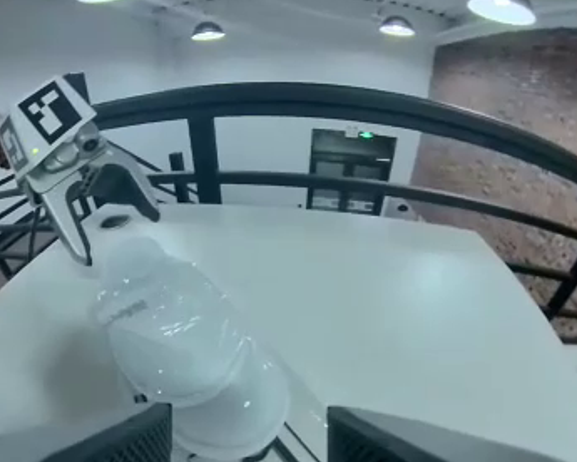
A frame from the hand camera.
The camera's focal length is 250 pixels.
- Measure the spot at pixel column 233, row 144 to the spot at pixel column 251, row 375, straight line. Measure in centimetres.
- About 575.0 cm.
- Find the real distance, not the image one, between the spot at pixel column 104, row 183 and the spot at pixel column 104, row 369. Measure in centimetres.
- About 24.1 cm.
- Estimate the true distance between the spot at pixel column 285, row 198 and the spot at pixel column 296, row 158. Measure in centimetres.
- About 96.7 cm.
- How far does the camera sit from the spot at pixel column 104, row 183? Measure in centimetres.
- About 28.8 cm.
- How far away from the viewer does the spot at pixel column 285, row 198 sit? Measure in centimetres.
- About 557.4 cm.
